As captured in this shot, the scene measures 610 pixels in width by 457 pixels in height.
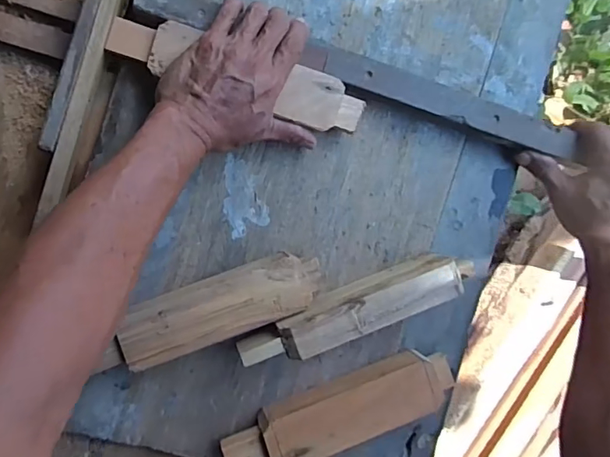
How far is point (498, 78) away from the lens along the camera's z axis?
1.681 feet

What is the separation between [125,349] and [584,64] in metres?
0.976

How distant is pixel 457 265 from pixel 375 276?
74 millimetres

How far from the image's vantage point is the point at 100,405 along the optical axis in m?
0.451

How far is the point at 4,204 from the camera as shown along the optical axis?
415 mm

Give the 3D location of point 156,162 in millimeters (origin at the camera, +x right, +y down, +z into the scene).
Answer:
(-105, -47, 334)

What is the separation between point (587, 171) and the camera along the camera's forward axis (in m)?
0.500

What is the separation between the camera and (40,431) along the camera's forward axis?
234 mm

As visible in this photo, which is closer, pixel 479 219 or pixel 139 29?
pixel 139 29

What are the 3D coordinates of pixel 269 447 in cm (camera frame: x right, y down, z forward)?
(-3.4, 19.4, 45.6)

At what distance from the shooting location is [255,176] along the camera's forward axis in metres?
0.457

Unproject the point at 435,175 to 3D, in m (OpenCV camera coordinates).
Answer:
(0.128, -0.055, 0.505)

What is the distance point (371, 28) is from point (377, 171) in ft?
0.458

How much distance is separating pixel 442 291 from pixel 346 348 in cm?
10.9

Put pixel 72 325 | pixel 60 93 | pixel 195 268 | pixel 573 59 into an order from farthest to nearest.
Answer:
1. pixel 573 59
2. pixel 195 268
3. pixel 60 93
4. pixel 72 325

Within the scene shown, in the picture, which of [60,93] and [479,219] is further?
[479,219]

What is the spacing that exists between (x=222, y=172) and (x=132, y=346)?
0.173 m

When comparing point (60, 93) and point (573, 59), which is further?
point (573, 59)

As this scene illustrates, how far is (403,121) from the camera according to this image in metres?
0.488

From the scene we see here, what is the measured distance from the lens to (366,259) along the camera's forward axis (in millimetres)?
496

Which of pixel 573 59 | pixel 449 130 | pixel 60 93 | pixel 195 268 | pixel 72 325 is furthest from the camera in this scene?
pixel 573 59

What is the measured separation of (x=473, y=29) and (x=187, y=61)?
0.296m

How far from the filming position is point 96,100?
0.423 m
